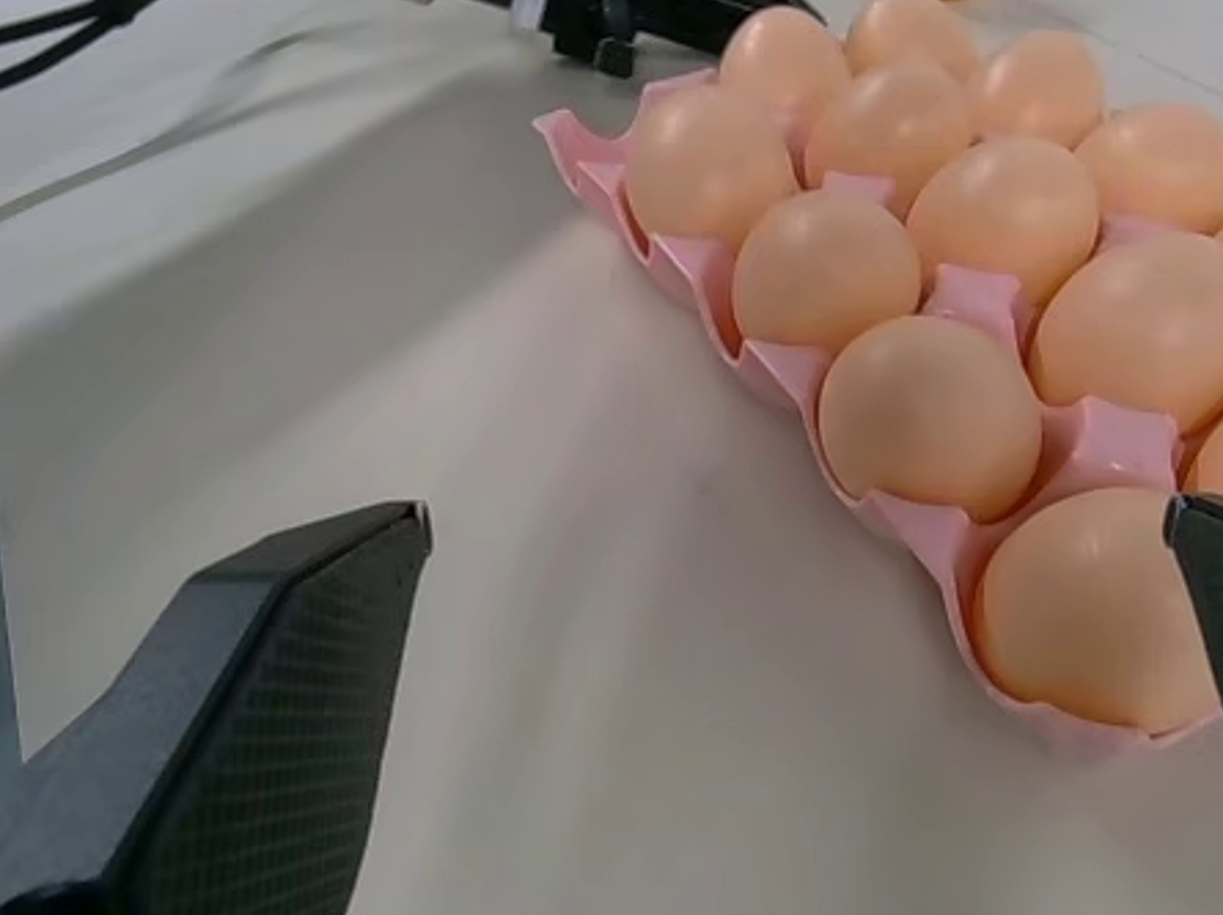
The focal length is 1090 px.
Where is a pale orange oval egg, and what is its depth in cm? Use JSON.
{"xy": [924, 402], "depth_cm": 18.9}
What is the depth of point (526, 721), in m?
0.20
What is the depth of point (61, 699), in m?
0.20
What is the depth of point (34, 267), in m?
0.31
